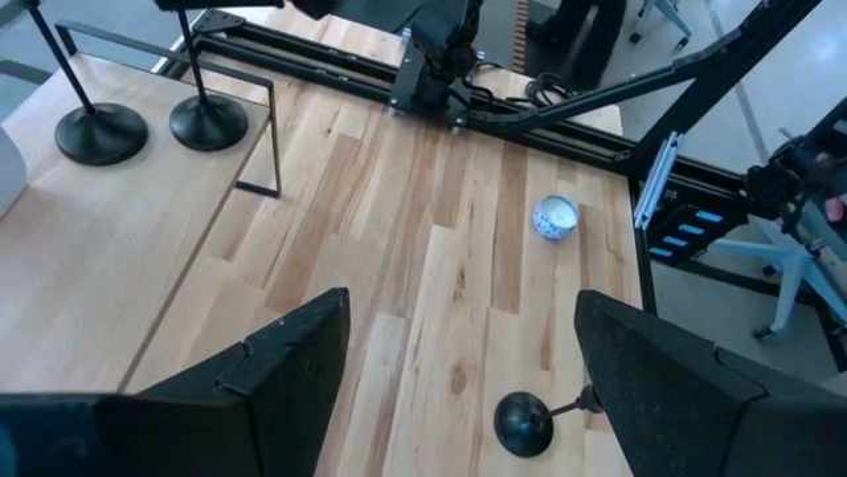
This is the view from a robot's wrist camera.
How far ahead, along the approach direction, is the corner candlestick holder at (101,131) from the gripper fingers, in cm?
around 28 cm
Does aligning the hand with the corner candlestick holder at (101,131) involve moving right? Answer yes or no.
no
